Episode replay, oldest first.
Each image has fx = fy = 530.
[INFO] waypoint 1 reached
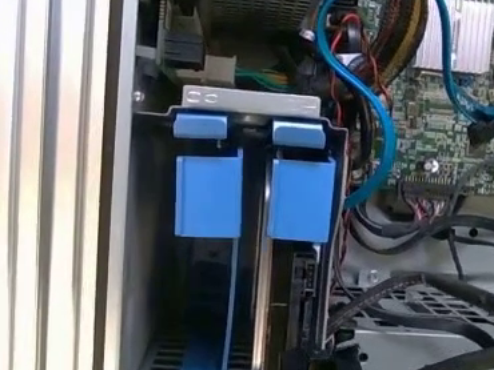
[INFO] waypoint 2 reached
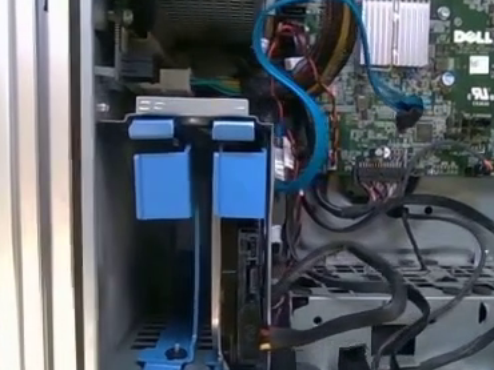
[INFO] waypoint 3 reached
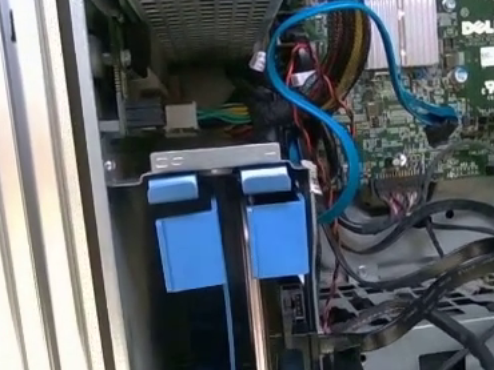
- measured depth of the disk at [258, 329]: 19.1 centimetres
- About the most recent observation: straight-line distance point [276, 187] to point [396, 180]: 16.2 centimetres
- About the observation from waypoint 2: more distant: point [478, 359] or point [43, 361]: Point [43, 361]
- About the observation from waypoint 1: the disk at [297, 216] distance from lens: 17.1 centimetres
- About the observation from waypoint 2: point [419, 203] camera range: 34.3 centimetres
